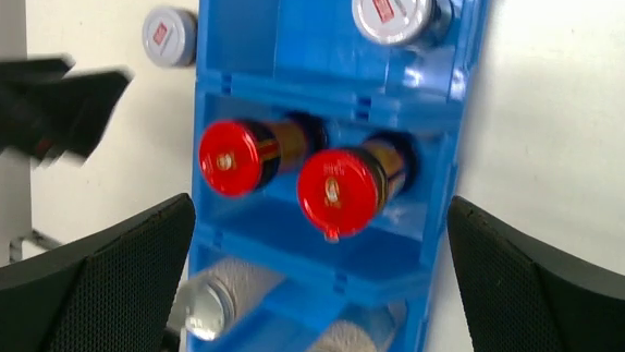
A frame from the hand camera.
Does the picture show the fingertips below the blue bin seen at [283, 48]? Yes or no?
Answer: Yes.
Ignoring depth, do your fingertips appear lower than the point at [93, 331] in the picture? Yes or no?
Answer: No.
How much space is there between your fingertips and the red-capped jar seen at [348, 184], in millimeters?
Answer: About 166 mm.
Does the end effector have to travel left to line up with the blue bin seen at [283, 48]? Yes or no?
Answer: Yes
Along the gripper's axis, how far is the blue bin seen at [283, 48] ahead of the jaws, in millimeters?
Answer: About 311 mm.
